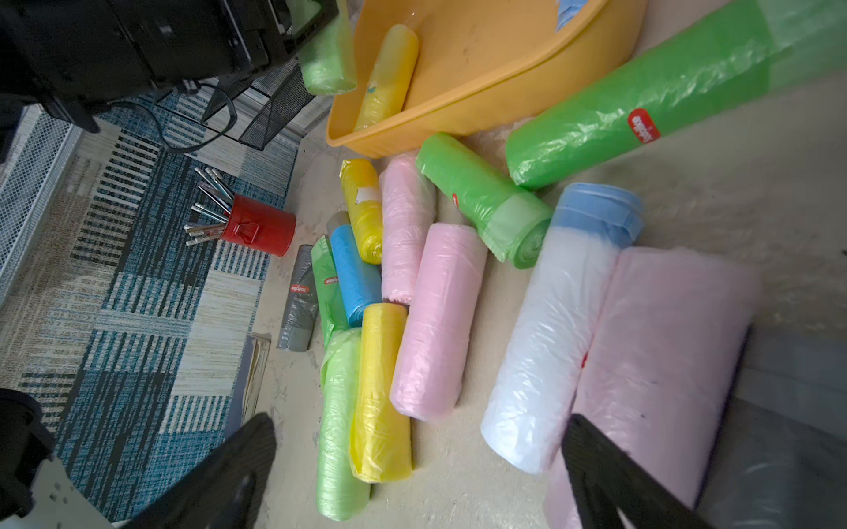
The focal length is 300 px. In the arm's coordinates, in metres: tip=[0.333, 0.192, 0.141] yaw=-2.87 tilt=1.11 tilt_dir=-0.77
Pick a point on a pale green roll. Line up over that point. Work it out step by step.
Pale green roll: pixel (342, 494)
Going straight down, the gripper lands at: (546, 423)
Gap right in the image ≈ -0.188 m
Gap up in the image ≈ -0.058 m
Image right, in the arm's axes = (cos(yaw), sin(yaw)) = (cos(-2.87), sin(-2.87)) = (-0.963, -0.268)
Image up, in the arm's axes = (-sin(yaw), cos(yaw)) = (0.268, -0.963)
Move = gap right × image right + gap up × image up = -0.188 × (-0.963, -0.268) + (-0.058) × (0.268, -0.963) = (0.165, 0.106) m
New position = tip + move = (0.333, 0.192) + (0.165, 0.106) = (0.498, 0.298) m
Length of the move = √(0.165² + 0.106²) = 0.196 m
Lined up to begin with (within 0.02 m)? 0.196 ≥ 0.02, so no
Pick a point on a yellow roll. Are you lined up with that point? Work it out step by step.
Yellow roll: pixel (380, 434)
Going straight down, the gripper lands at: (546, 423)
Gap right in the image ≈ -0.138 m
Gap up in the image ≈ -0.012 m
Image right, in the arm's axes = (cos(yaw), sin(yaw)) = (cos(-2.87), sin(-2.87)) = (-0.963, -0.268)
Image up, in the arm's axes = (-sin(yaw), cos(yaw)) = (0.268, -0.963)
Move = gap right × image right + gap up × image up = -0.138 × (-0.963, -0.268) + (-0.012) × (0.268, -0.963) = (0.130, 0.049) m
New position = tip + move = (0.333, 0.192) + (0.130, 0.049) = (0.463, 0.241) m
Length of the move = √(0.130² + 0.049²) = 0.139 m
Lined up (within 0.02 m)? 0.139 ≥ 0.02, so no
